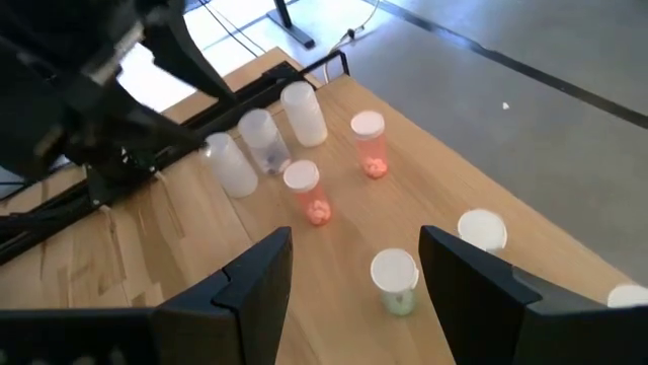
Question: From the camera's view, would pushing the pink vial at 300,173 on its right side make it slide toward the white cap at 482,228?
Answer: No.

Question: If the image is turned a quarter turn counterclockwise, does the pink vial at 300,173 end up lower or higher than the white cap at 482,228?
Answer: Lower.

